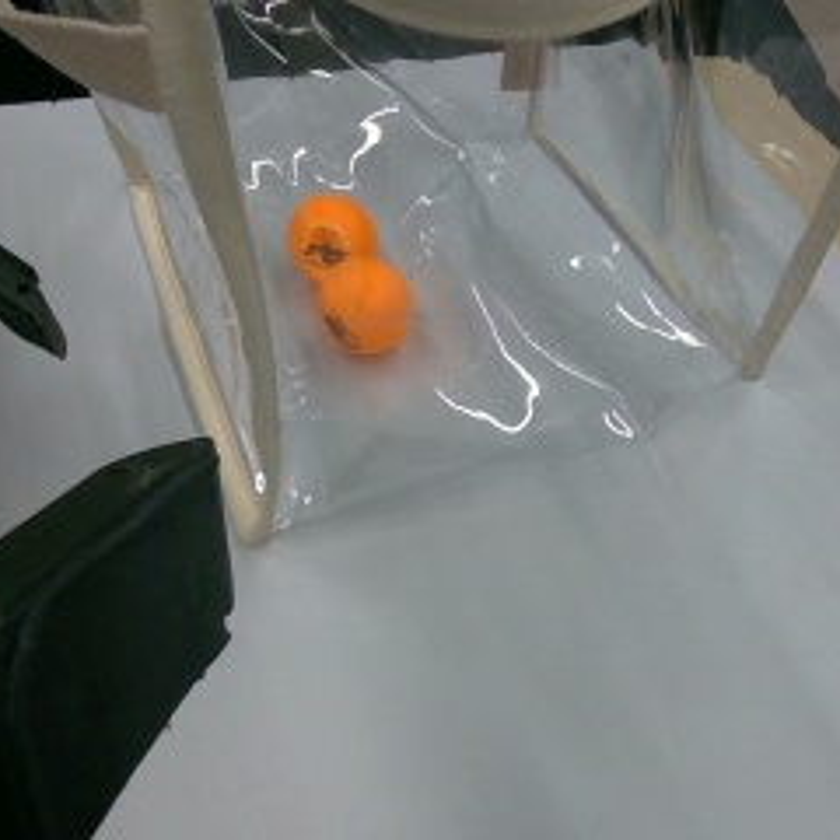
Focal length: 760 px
between the orange ball seen at (365, 302) and the bag which is further from camera
Format: JSON

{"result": "bag"}

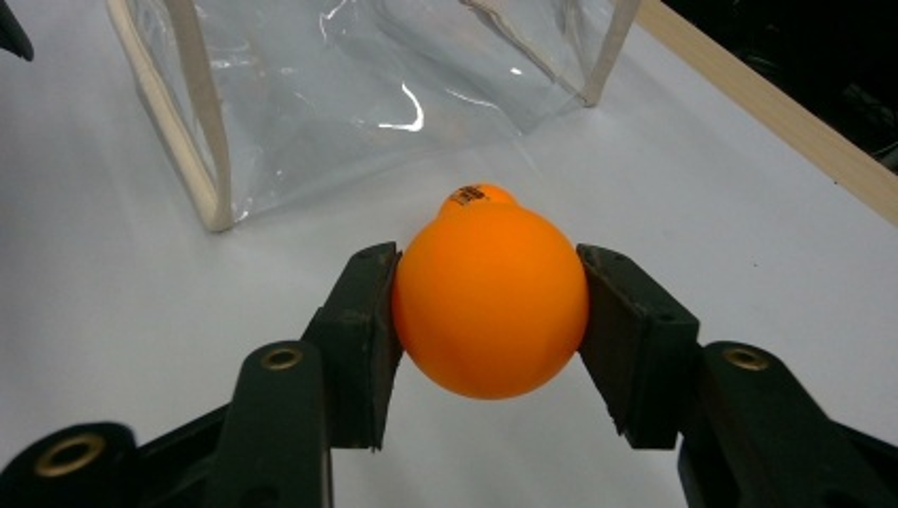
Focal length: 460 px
between the bag and the orange ball seen at (490, 297) which is further from camera
Format: JSON

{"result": "bag"}

